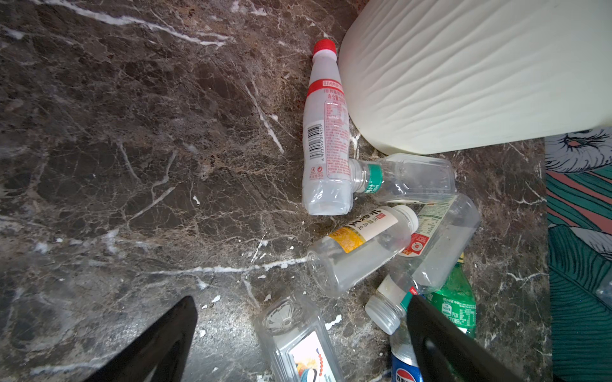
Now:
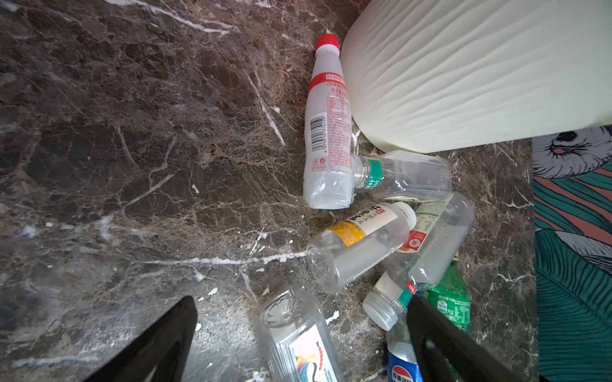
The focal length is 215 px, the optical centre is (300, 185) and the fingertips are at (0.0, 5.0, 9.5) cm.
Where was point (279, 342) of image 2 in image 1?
[279, 350]
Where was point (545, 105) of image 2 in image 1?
[547, 108]
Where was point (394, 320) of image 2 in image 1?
[396, 324]
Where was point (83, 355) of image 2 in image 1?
[95, 362]
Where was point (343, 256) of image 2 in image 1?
[342, 262]
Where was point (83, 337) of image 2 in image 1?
[94, 345]
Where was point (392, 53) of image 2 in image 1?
[390, 56]
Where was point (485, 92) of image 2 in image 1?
[484, 95]
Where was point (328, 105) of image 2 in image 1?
[325, 113]
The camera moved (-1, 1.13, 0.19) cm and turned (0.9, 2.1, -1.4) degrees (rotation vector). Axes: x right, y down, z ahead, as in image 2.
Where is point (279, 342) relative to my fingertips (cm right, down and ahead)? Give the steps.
Match in image 1: (279, 350)
Lens distortion: small, but non-square pixels can throw off triangulation
Depth by eye ≈ 17.5 cm
Right of the camera ≈ -1.7 cm
Down from the camera ≈ 12.0 cm
From the fingertips = (right, down, depth) − fingertips = (-1.7, 12.0, 17.5) − (0.0, 5.0, 9.5) = (-1.7, 7.0, 8.0) cm
If I closed now, would that point be between the fingertips? no
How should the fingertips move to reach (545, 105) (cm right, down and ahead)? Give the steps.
Match in image 1: (547, 108)
Lens distortion: small
Corrected for the turn = (547, 108) rotated by (-0.9, -2.1, 1.4) degrees = (530, 120)
Shift in x = 530 − 545 = -15 px
Pixels from centre = 530 − 300 = 230 px
Depth = (focal length × move right − pixels from centre × move ahead) ÷ shift = (215 × (-1) − 230 × 0.19) ÷ (-15) = (-215 − 43.7) ÷ (-15) = -258.7 ÷ (-15) = 17.2 cm
Right of the camera ≈ 19.7 cm
Down from the camera ≈ -6.1 cm
From the fingertips = (right, down, depth) − fingertips = (19.7, -6.1, 17.2) − (0.0, 5.0, 9.5) = (19.7, -11.1, 7.7) cm
If I closed now, would that point be between the fingertips? no
